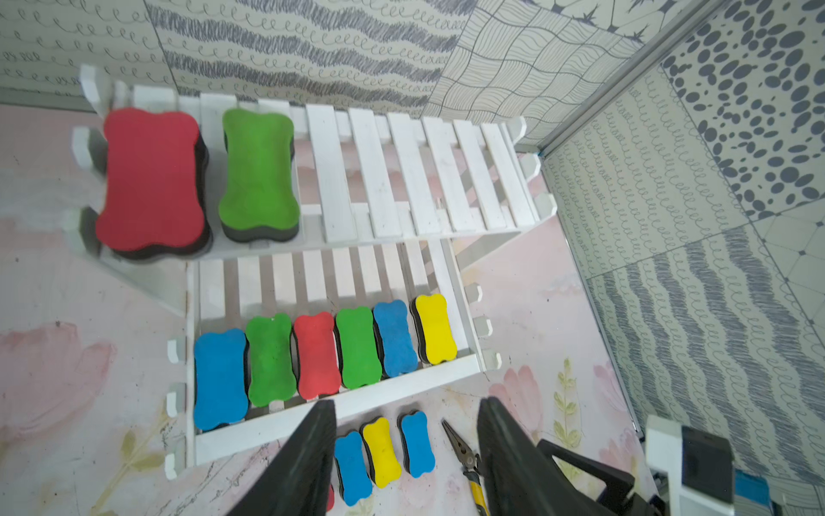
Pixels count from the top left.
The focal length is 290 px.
what's the forward distance to the green eraser at (259,173) from the fingertips along the gripper's axis
Give it in centimetres. Roughly is fine. Digits only.
Answer: 9
I need the distance between the fingertips and the red eraser at (151,179). Give it in centimetres. Roughly is fine. Digits only.
Answer: 15
Are the gripper and the green eraser at (259,173) aligned to within 4 cm?
Answer: No
